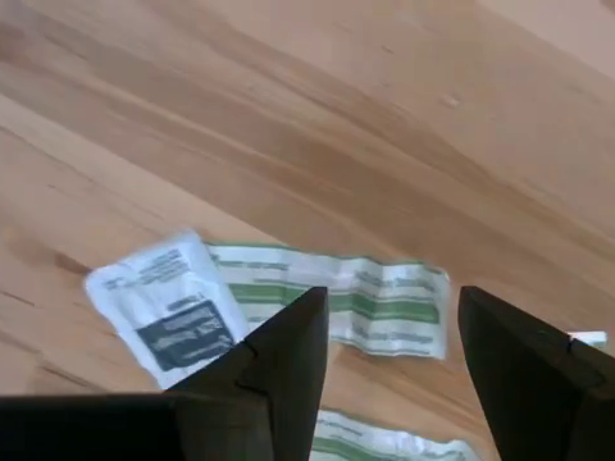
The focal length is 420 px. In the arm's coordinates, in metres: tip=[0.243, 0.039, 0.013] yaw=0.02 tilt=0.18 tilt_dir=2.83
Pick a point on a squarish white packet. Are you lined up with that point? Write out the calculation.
Squarish white packet: at (160, 293)
Where the gripper would land: (405, 263)
Gap right in the picture ≈ -0.085 m
Gap up in the picture ≈ -0.015 m
Picture right, in the arm's axes = (cos(yaw), sin(yaw)) = (cos(0.02), sin(0.02)) = (1.000, 0.020)
Picture up, in the arm's axes = (-sin(yaw), cos(yaw)) = (-0.020, 1.000)
Move = gap right × picture right + gap up × picture up = -0.085 × (1.000, 0.020) + (-0.015) × (-0.020, 1.000) = (-0.085, -0.017) m
Target = tip + move = (0.243, 0.039) + (-0.085, -0.017) = (0.158, 0.022) m
Length of the move = √((-0.085)² + (-0.017)²) = 0.087 m
Lined up (within 0.02 m)? 0.087 ≥ 0.02, so no
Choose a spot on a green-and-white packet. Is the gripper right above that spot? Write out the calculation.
Green-and-white packet: at (387, 296)
Where the gripper would land: (405, 263)
Gap right in the picture ≈ -0.005 m
Gap up in the picture ≈ -0.012 m
Picture right, in the arm's axes = (cos(yaw), sin(yaw)) = (cos(0.02), sin(0.02)) = (1.000, 0.020)
Picture up, in the arm's axes = (-sin(yaw), cos(yaw)) = (-0.020, 1.000)
Move = gap right × picture right + gap up × picture up = -0.005 × (1.000, 0.020) + (-0.012) × (-0.020, 1.000) = (-0.005, -0.012) m
Target = tip + move = (0.243, 0.039) + (-0.005, -0.012) = (0.238, 0.027) m
Length of the move = √((-0.005)² + (-0.012)²) = 0.013 m
Lined up (within 0.02 m)? 0.013 < 0.02, so yes
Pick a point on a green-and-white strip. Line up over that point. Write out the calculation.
Green-and-white strip: at (350, 441)
Where the gripper would land: (405, 263)
Gap right in the picture ≈ -0.017 m
Gap up in the picture ≈ -0.073 m
Picture right, in the arm's axes = (cos(yaw), sin(yaw)) = (cos(0.02), sin(0.02)) = (1.000, 0.020)
Picture up, in the arm's axes = (-sin(yaw), cos(yaw)) = (-0.020, 1.000)
Move = gap right × picture right + gap up × picture up = -0.017 × (1.000, 0.020) + (-0.073) × (-0.020, 1.000) = (-0.016, -0.073) m
Target = tip + move = (0.243, 0.039) + (-0.016, -0.073) = (0.227, -0.034) m
Length of the move = √((-0.016)² + (-0.073)²) = 0.075 m
Lined up before the move (within 0.02 m)? 0.075 ≥ 0.02, so no
